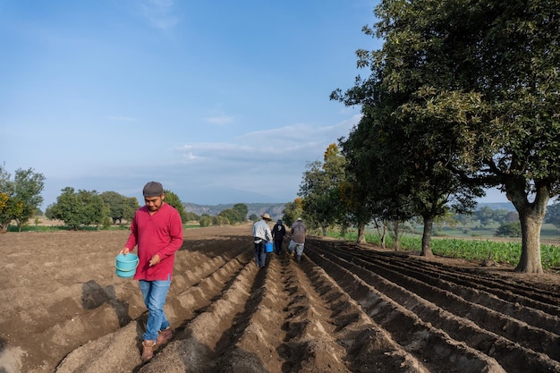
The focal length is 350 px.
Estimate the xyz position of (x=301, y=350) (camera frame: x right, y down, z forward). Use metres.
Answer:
(0.28, 2.22, 4.76)

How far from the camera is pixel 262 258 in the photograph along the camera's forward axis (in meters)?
12.7

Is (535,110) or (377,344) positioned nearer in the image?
(377,344)

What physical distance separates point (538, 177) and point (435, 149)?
11.6 feet

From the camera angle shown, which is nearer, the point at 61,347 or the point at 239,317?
the point at 61,347

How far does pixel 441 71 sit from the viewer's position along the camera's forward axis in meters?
12.0

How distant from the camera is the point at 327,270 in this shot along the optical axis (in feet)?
45.1

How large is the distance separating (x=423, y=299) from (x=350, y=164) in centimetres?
1366

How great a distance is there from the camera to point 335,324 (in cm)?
633

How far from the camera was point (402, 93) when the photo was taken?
43.9 feet

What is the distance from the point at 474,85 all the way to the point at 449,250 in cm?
1701

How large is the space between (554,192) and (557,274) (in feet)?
11.3

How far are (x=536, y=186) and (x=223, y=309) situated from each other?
12661 millimetres

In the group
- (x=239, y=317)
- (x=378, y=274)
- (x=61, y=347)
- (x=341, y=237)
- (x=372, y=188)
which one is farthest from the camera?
(x=341, y=237)

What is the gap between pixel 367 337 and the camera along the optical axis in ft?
16.8

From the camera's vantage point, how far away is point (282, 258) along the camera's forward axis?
57.6 ft

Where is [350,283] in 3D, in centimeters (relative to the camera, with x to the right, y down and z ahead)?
(207, 285, 1038)

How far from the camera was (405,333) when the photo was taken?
555 cm

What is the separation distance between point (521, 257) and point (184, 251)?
14.1 metres

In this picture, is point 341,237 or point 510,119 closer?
point 510,119

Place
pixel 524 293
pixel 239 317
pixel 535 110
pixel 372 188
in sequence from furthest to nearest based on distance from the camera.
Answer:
pixel 372 188 > pixel 535 110 > pixel 524 293 > pixel 239 317

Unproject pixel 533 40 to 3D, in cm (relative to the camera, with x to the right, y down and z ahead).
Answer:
(763, -439, 1057)

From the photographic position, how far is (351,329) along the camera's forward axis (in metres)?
5.70
